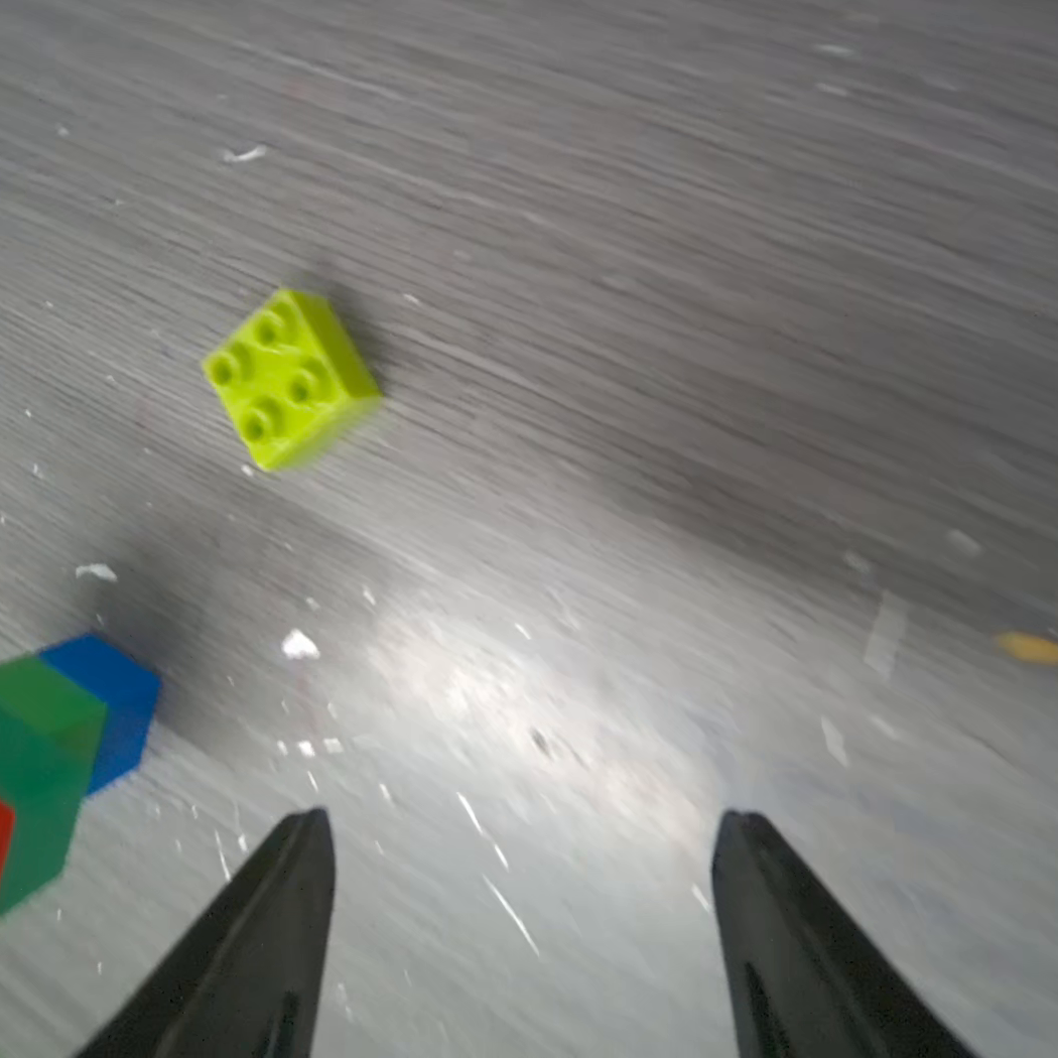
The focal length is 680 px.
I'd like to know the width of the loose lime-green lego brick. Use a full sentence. A gripper closing on the loose lime-green lego brick needs an opening of about 3.7 centimetres.
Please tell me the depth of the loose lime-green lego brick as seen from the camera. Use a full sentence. From where the picture was taken, the loose lime-green lego brick is about 17.2 centimetres away.
